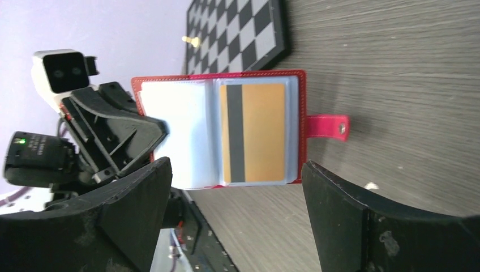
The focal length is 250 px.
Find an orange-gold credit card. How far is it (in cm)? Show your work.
Position in the image: (252, 102)
Endpoints: (252, 84), (255, 181)
Size in pixels = √((255 − 252)² + (181 − 84)²) = 97 px
True size ≈ 8.2 cm
Distance = focal length × true size ÷ size in pixels = 250 × 8.2 ÷ 97 = 21.1 cm
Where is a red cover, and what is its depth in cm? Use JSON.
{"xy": [318, 126], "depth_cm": 21.0}
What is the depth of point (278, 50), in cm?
28.1
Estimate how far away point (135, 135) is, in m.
0.231
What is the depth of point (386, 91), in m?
0.193
